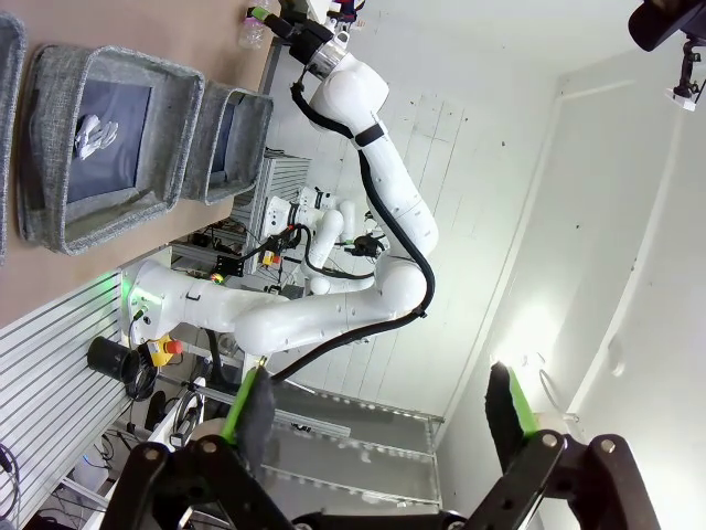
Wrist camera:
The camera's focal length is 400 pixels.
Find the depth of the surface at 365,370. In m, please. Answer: Around 4.160 m
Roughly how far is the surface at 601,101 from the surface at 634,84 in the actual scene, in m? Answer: Around 0.461 m
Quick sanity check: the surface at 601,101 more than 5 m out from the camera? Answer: No
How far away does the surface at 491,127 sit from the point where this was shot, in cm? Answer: Around 341.2 cm
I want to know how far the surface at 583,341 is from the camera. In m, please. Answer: Around 2.153 m
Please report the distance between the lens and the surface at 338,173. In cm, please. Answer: Around 358.0 cm
